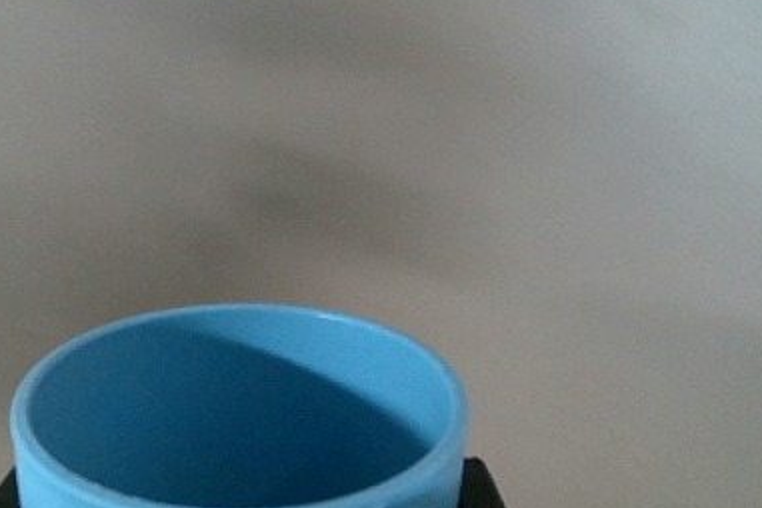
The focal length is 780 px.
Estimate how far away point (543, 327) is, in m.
0.30
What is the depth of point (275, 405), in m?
0.17
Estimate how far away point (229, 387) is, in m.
0.17
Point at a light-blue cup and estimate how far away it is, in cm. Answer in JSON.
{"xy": [241, 469], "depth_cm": 17.1}
